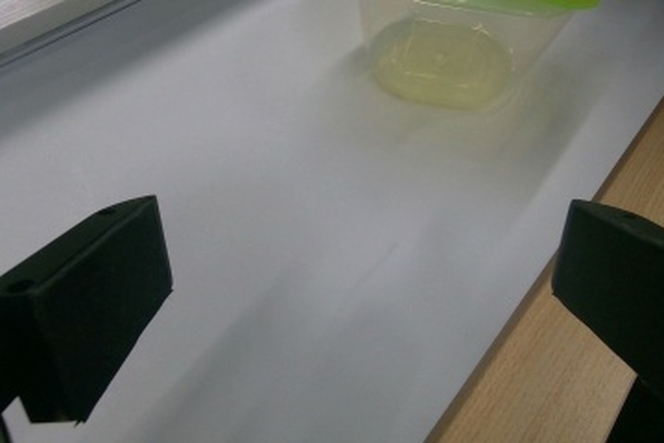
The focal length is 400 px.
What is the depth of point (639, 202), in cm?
17.3
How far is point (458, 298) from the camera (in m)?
0.136
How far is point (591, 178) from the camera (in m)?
0.166
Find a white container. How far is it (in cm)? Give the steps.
Pixel: (452, 48)
Opposite edges: (369, 54), (539, 54)
Span in the image = 539 - 369 = 170 px
Actual span ≈ 8.9 cm
Distance from the camera = focal length * actual span / span in the image = 400 * 8.9 / 170 = 20.9 cm
